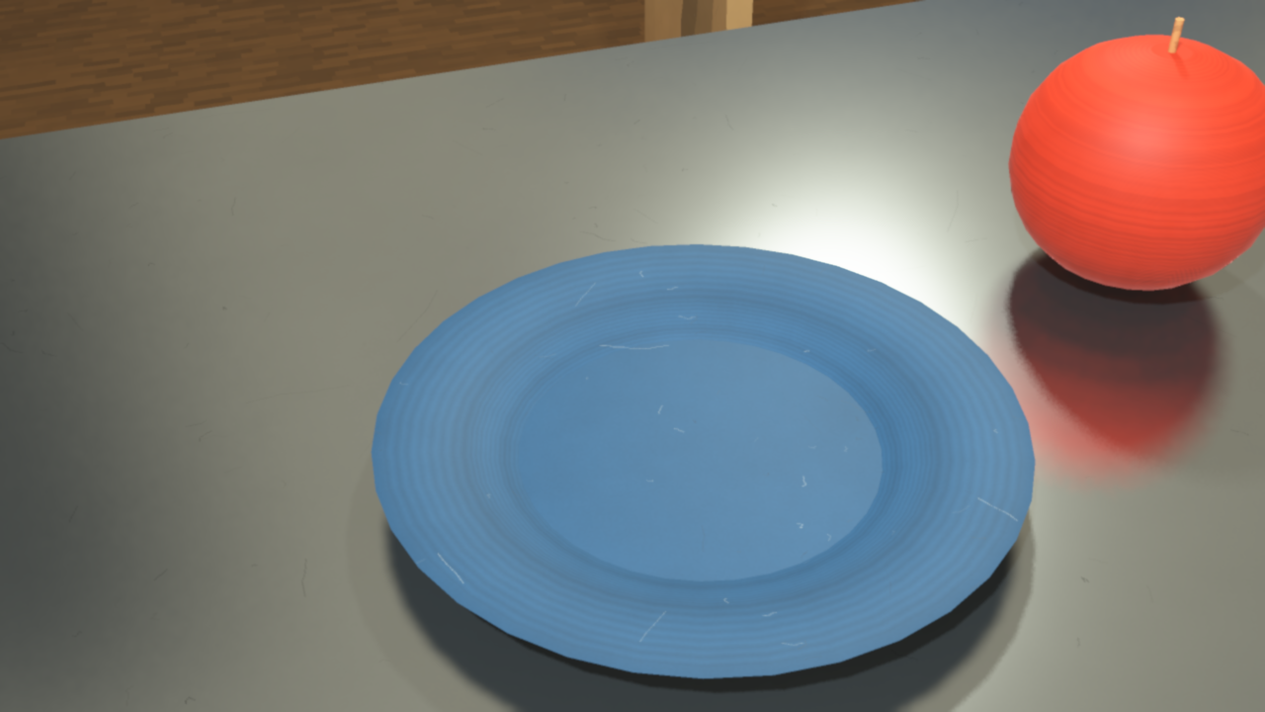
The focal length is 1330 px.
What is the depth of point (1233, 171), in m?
0.384
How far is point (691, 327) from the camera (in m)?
0.409
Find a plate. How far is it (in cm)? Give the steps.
Position in the image: (703, 461)
Endpoints: (375, 431), (1031, 490)
Apparent span = √((1031 - 375)² + (490 - 431)²) = 659 px
True span ≈ 17.3 cm
Distance = focal length · true span / apparent span = 1330 · 17.3 / 659 = 34.9 cm
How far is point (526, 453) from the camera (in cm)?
36.6
